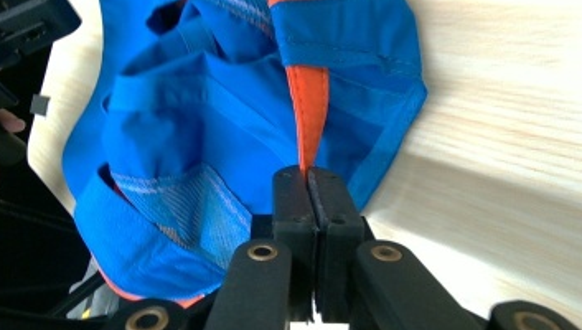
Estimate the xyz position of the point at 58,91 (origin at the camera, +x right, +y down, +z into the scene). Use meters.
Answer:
(-0.232, -0.074, 0.347)

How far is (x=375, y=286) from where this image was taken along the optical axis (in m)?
0.062

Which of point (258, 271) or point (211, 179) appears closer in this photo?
point (258, 271)

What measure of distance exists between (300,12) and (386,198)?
0.070m

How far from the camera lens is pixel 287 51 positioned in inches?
3.90

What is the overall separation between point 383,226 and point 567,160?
0.184 feet

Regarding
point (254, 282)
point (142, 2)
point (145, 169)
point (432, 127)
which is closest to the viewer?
point (254, 282)

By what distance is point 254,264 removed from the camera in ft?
0.214

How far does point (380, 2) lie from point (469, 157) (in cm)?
5.7

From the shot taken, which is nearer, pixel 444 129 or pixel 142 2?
pixel 444 129

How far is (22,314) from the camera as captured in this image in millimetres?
375

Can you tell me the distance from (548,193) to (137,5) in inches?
9.95

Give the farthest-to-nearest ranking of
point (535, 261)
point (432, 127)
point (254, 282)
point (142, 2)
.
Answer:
point (142, 2), point (432, 127), point (535, 261), point (254, 282)

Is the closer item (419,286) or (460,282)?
(419,286)

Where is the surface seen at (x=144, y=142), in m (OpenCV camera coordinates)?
(-0.067, -0.010, 0.161)

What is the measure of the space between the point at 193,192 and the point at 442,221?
0.356 ft

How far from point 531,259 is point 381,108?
0.198 feet

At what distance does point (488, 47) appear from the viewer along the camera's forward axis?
116 millimetres

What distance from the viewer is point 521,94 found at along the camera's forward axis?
4.29 inches

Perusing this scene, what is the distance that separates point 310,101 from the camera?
0.340 feet

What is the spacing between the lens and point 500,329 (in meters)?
0.055

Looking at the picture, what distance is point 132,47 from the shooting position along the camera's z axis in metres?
0.245

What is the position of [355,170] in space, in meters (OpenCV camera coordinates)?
(0.021, 0.002, 0.119)
